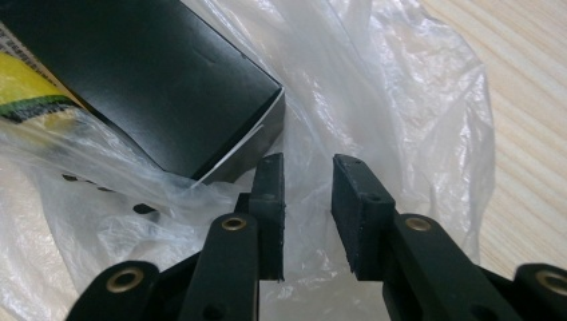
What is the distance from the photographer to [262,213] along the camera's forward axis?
2.94 inches

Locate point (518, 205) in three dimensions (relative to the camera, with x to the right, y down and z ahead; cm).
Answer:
(11.4, 2.2, 14.0)

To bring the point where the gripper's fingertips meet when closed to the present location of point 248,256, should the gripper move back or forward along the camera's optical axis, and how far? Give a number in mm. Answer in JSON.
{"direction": "back", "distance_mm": 53}

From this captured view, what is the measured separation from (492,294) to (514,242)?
11.3 centimetres

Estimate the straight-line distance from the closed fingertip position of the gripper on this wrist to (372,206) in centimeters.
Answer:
4.2

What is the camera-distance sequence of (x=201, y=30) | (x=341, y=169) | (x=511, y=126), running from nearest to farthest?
(x=341, y=169), (x=201, y=30), (x=511, y=126)

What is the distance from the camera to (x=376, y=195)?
76 millimetres

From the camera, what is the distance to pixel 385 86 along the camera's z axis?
0.491 ft

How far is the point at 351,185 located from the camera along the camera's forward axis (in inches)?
3.25

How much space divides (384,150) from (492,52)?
0.089 meters

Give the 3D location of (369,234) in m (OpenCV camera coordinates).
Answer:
(0.022, 0.019, 0.075)

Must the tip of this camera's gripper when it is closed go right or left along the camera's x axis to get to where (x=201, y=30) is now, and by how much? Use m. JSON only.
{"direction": "left", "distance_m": 0.045}

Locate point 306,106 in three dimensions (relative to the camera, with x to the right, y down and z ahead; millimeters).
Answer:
(12, -27, 147)

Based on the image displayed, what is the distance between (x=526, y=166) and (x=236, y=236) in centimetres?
15.4

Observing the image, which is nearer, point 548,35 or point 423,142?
point 423,142

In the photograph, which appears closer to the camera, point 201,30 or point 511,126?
point 201,30

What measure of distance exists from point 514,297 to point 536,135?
0.126 meters

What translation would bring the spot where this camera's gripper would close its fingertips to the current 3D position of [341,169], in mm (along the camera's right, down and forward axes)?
(10, -4, -20)

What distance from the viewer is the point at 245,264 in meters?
0.058

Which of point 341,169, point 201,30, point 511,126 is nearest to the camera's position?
point 341,169

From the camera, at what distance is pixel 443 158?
135 millimetres

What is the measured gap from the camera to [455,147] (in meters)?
0.137

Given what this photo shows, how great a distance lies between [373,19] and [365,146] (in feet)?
0.251

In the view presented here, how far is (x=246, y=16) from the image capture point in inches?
6.32

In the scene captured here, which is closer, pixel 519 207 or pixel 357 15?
pixel 519 207

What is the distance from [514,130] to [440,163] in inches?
2.00

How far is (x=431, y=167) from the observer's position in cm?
13.4
